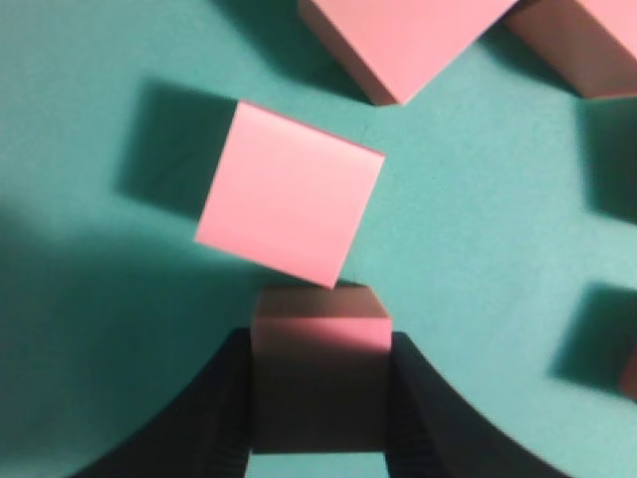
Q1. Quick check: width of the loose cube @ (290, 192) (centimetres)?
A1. Approximately 3.1 cm.

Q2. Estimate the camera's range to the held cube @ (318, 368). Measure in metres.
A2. Approximately 0.103 m.

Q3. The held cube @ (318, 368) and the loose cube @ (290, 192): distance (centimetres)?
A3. Approximately 3.8 cm.

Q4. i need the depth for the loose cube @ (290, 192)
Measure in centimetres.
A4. Approximately 9.7 cm.

